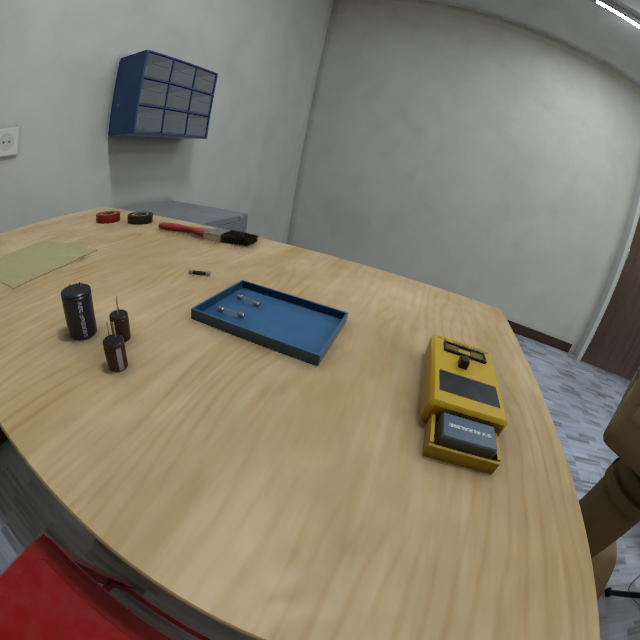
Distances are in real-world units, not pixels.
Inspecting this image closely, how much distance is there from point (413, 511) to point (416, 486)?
20mm

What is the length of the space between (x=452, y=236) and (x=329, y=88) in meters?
1.58

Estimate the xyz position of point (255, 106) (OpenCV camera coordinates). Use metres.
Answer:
(-0.385, -1.273, 1.542)

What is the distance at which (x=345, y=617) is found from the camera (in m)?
0.10

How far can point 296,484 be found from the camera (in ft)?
0.54

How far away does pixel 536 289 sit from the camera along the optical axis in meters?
2.17

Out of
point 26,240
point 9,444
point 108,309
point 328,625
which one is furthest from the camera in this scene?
point 9,444

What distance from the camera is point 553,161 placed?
1.73m

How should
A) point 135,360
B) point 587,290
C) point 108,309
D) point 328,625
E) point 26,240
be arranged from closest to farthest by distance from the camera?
point 328,625 < point 135,360 < point 108,309 < point 26,240 < point 587,290

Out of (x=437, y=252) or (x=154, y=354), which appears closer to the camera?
(x=154, y=354)

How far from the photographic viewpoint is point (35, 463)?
0.393ft

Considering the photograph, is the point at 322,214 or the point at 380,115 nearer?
the point at 380,115

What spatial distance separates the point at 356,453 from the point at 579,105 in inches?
116.41

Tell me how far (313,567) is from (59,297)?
14.85 inches

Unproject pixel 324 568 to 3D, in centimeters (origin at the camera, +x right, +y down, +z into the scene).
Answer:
(0.2, 12.3, 12.1)

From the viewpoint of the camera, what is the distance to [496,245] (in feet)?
7.11

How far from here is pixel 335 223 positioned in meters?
2.54

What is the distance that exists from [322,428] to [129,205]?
49.13 inches

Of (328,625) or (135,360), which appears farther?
(135,360)

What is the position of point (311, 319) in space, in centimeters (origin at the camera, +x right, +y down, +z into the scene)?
(-0.9, -0.1, 34.5)

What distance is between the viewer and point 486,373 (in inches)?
10.31

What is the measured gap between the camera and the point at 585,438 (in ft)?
4.05

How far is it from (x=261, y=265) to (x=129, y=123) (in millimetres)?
821
